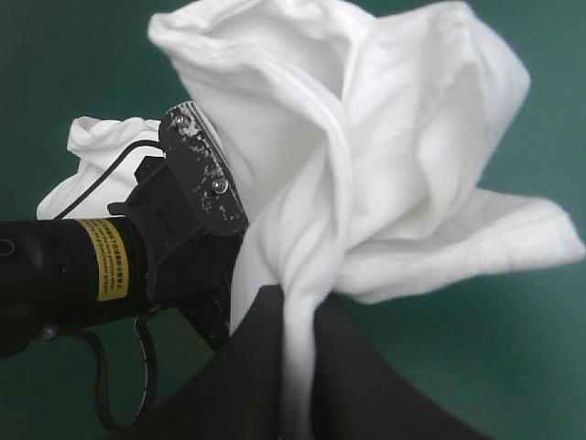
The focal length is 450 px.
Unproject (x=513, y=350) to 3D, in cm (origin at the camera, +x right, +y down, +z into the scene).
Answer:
(13.7, 9.4, 28.3)

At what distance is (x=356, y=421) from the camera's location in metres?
0.063

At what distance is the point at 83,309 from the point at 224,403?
192mm

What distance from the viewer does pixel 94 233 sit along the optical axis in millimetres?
242

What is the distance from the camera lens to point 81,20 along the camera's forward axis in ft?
1.735

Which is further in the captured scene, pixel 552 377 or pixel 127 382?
pixel 127 382

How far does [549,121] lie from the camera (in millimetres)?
306

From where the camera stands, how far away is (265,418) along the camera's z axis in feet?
0.213

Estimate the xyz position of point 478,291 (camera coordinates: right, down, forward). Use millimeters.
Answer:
(122, 61, 298)

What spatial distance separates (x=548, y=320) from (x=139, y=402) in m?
0.317

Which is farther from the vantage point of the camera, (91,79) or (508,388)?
(91,79)

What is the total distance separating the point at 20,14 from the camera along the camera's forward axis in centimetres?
58.2

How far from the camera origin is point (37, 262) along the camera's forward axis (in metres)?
0.213

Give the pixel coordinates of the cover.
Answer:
[403, 137]

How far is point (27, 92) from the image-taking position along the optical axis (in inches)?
21.23

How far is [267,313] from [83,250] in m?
0.167

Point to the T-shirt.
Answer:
[367,137]

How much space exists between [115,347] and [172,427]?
0.385m

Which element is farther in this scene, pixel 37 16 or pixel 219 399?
pixel 37 16
